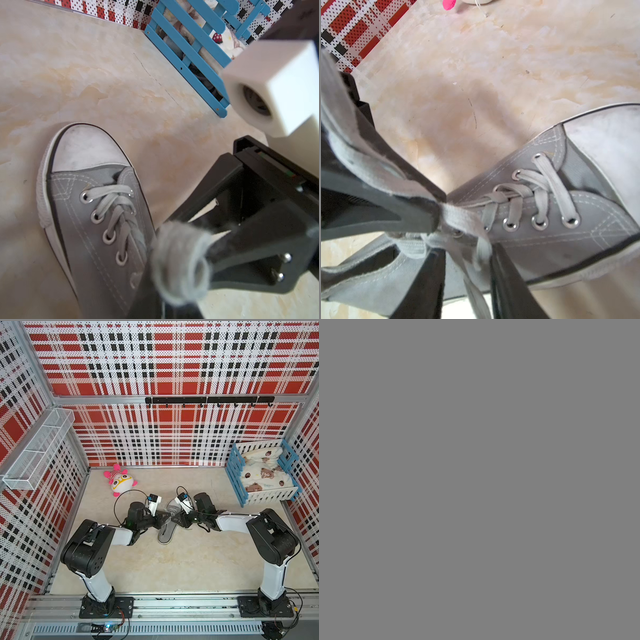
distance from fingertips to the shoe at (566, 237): 0.057 metres
